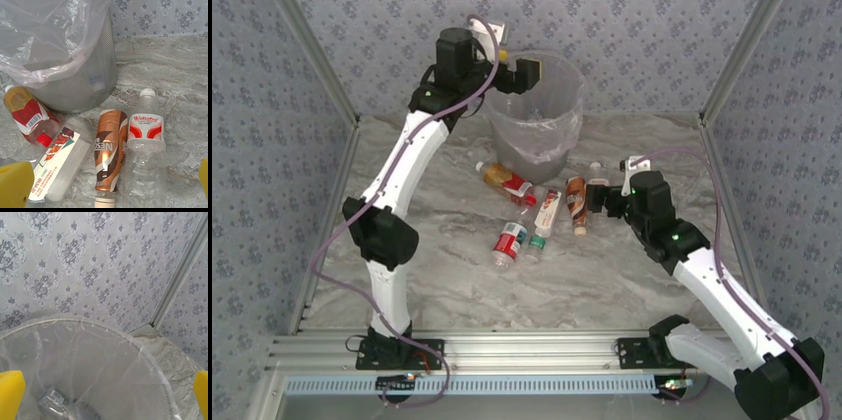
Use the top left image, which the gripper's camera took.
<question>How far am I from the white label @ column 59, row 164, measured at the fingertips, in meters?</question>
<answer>0.202</answer>
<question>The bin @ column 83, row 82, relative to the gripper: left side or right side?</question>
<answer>left</answer>
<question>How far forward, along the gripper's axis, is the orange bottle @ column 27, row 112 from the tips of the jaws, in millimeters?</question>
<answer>226</answer>
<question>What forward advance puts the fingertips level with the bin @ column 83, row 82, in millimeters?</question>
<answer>229</answer>
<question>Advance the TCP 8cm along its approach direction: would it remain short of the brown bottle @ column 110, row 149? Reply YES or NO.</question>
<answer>YES</answer>
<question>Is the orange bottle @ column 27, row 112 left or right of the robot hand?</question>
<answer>left</answer>
